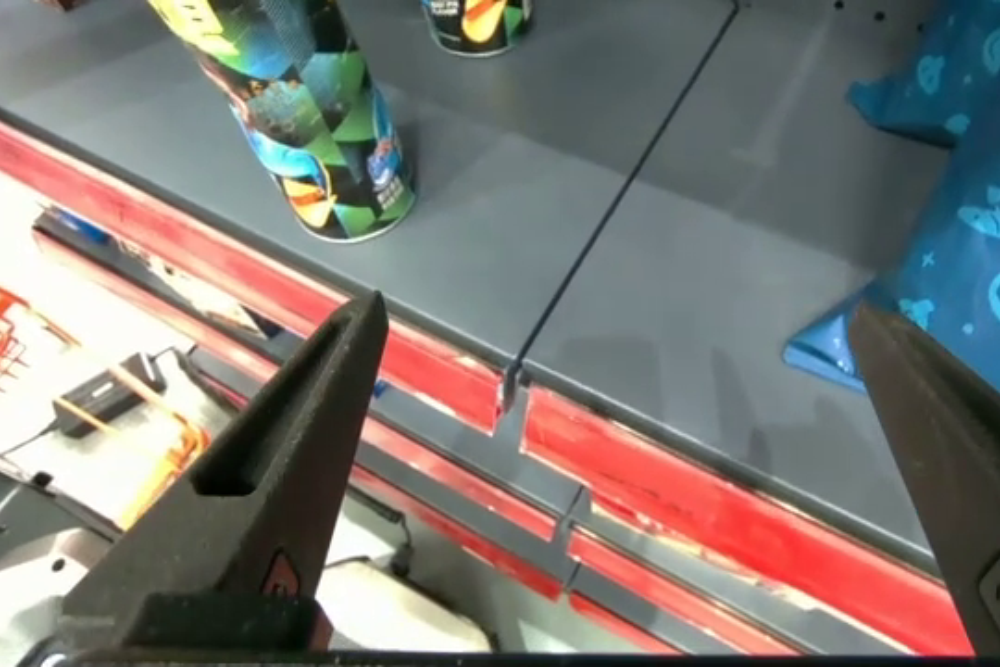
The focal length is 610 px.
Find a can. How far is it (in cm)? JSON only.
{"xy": [275, 49], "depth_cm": 21.0}
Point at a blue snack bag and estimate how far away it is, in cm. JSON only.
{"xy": [925, 102], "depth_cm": 29.9}
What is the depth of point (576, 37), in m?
0.374
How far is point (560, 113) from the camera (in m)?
0.346
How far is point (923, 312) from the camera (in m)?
0.228
